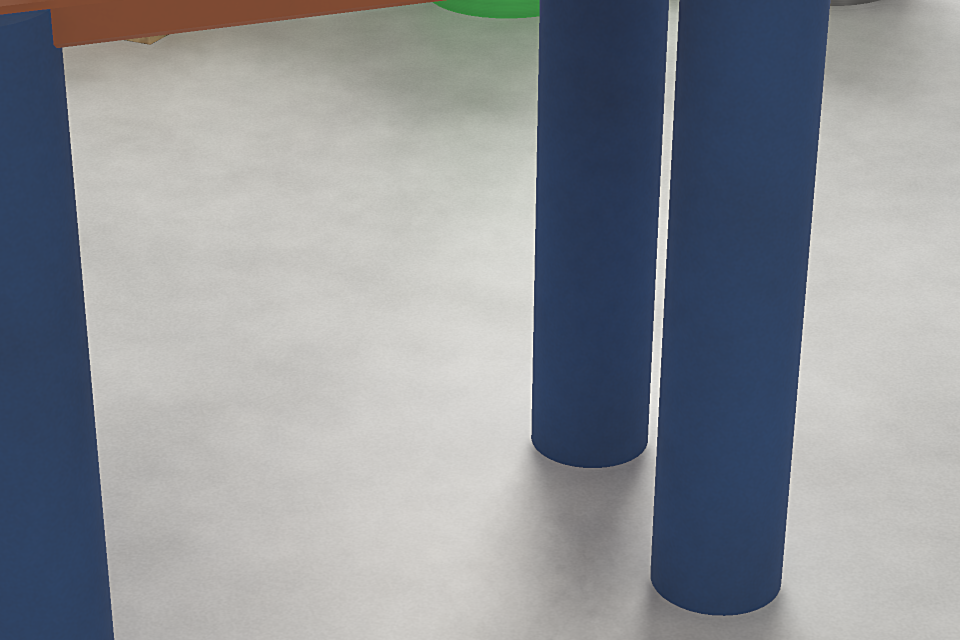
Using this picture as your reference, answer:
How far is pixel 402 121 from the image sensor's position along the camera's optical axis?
2.258 feet

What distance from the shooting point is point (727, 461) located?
423mm

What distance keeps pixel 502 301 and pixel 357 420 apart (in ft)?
0.24

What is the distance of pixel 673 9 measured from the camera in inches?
31.16

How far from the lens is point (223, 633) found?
17.07 inches

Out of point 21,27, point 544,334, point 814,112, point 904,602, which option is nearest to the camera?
point 21,27

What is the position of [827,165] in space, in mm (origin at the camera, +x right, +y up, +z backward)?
(108, 48, -657)

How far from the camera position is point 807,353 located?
0.55 meters

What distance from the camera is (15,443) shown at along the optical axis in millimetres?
359

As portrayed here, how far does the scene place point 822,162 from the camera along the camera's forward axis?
660 millimetres

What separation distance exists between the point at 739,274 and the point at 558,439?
100 mm

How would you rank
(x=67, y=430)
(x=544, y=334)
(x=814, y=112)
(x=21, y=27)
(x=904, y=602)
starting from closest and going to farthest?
1. (x=21, y=27)
2. (x=67, y=430)
3. (x=814, y=112)
4. (x=904, y=602)
5. (x=544, y=334)

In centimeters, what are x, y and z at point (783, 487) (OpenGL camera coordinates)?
(6.2, -3.4, -43.3)

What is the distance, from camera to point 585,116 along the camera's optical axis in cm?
45.4

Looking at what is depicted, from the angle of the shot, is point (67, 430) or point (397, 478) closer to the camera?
point (67, 430)

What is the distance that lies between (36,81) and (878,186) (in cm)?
36.2

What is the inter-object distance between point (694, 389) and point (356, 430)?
11.6 centimetres

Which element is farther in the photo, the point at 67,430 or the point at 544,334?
the point at 544,334

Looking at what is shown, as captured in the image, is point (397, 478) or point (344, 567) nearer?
point (344, 567)

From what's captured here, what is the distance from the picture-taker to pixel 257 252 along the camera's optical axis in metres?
0.60

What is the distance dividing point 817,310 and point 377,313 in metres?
0.12

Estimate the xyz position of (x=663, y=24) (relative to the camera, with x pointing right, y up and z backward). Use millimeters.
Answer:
(39, 63, -452)

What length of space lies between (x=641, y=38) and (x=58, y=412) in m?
0.16
